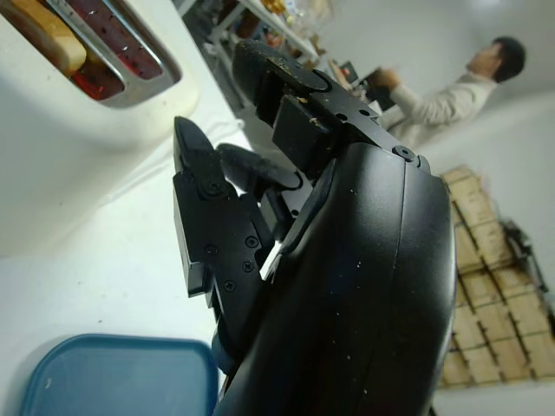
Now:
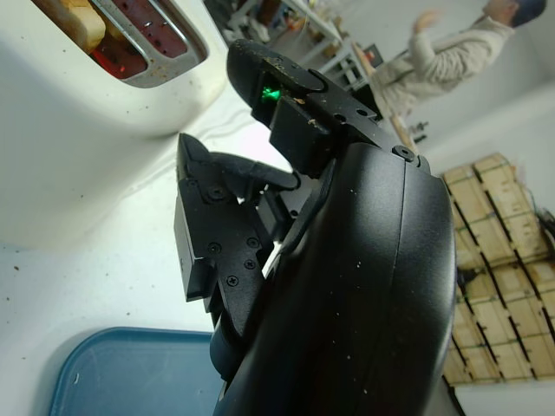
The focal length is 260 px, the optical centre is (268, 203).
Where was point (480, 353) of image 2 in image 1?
[452, 358]
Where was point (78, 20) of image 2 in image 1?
[61, 47]
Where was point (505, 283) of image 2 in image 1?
[473, 290]
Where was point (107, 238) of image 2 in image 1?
[81, 247]
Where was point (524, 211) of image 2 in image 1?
[489, 219]
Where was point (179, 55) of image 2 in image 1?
[155, 76]
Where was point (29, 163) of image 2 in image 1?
[10, 174]
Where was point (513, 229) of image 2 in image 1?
[480, 237]
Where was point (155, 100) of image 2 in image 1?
[131, 119]
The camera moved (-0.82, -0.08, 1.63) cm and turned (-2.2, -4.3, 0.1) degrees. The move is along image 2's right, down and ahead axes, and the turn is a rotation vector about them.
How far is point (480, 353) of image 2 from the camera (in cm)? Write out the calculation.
In image 1: (452, 358)
Lens distortion: small
Corrected for the turn = (452, 358) rotated by (2.2, 4.3, -0.1) degrees = (479, 353)
Disparity in x = 479 - 480 = -1 px, too small to triangulate
Depth by eye ≈ 244.9 cm
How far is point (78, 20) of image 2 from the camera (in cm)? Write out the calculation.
In image 1: (61, 47)
Lens distortion: small
Corrected for the turn = (61, 47) rotated by (2.2, 4.3, -0.1) degrees = (87, 43)
Disparity in y = 43 - 20 = 23 px
Pixels from centre = 43 - 203 = -160 px
Depth = (focal length · move down - pixels from centre · move ahead) / disparity = (260 · (-0.08) - (-160) · 1.63) / 23 = (-20.8 - (-260.8)) / 23 = 240 / 23 = 10.4 cm
